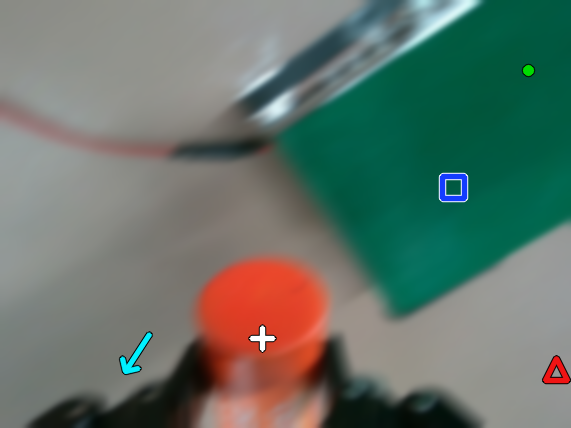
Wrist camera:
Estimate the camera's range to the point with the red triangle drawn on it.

39.1 centimetres

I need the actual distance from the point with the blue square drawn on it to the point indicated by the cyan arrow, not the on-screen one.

30.9 centimetres

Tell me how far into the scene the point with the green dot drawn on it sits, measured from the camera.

19.4 centimetres

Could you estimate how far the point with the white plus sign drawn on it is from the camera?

12.1 centimetres

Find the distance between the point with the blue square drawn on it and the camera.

21.7 centimetres

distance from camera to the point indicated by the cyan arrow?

33.6 centimetres

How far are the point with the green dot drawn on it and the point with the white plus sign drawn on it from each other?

19.0 centimetres

